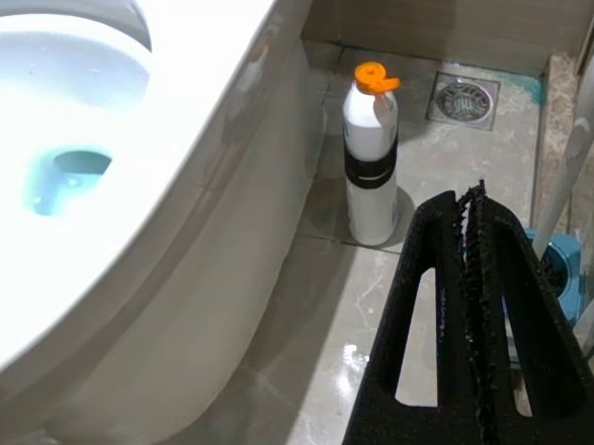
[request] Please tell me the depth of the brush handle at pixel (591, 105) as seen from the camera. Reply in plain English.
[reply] Approximately 417 millimeters.
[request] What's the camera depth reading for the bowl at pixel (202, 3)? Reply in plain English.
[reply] Its depth is about 502 millimeters.
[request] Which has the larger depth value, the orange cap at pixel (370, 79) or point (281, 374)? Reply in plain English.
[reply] Probably point (281, 374).
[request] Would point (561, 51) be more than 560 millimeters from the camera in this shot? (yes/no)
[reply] yes
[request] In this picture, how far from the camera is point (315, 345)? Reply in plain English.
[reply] 773 millimeters from the camera.
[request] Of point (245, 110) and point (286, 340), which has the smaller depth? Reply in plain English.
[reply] Point (245, 110) is in front.
